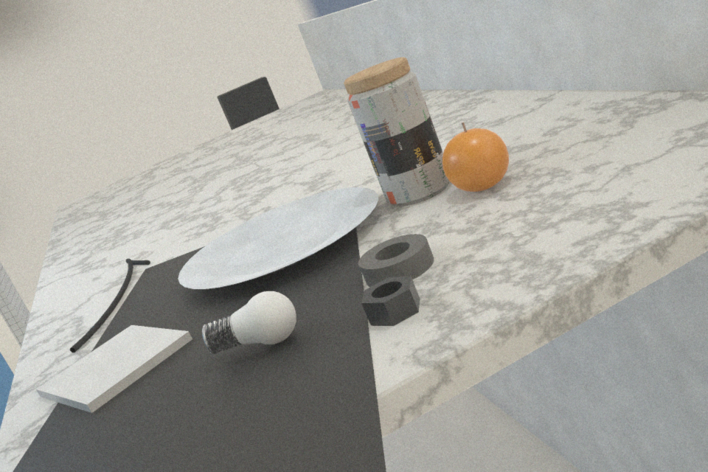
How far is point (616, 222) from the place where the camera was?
56.7cm

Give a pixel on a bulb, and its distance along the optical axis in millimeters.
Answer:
(253, 324), 574 millimeters

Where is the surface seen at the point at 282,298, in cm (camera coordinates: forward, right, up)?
(58.5, -5.6, -4.9)

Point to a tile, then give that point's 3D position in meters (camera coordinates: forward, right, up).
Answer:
[113, 366], at (0.660, -0.215, -0.117)

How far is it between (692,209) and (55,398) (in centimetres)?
54.9

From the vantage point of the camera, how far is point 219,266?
830mm

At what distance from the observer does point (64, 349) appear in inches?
31.08

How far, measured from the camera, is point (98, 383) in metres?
0.637

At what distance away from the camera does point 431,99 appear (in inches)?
51.85

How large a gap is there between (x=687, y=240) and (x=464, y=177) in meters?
0.247

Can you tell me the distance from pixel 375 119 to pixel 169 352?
309 millimetres

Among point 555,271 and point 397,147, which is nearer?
point 555,271

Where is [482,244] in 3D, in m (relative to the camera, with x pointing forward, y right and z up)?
(0.625, 0.109, -0.007)

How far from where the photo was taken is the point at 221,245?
0.883 m

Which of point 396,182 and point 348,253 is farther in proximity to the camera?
point 396,182

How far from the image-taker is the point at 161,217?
124.9cm

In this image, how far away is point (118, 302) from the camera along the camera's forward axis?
0.870 meters

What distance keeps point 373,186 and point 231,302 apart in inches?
10.92

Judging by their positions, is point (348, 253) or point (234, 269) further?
point (234, 269)
